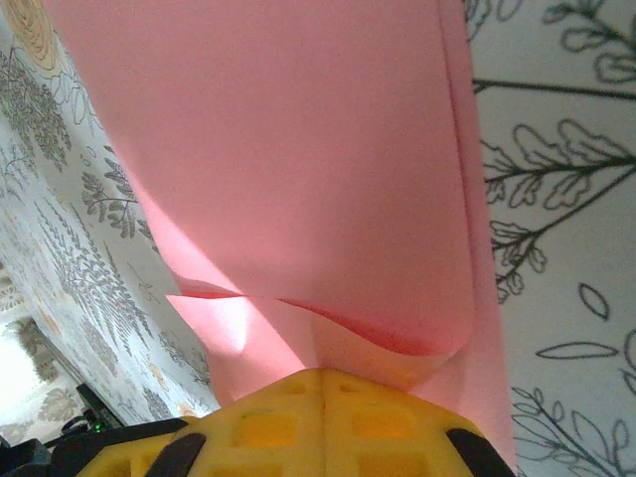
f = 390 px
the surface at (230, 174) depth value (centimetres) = 8.5
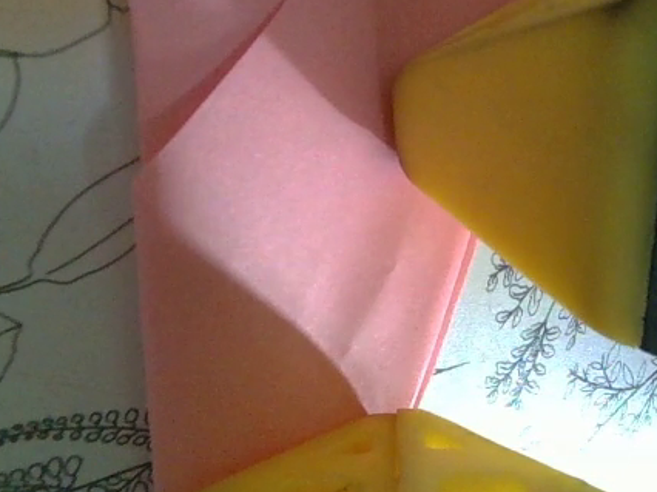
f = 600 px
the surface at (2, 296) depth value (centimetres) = 6.4
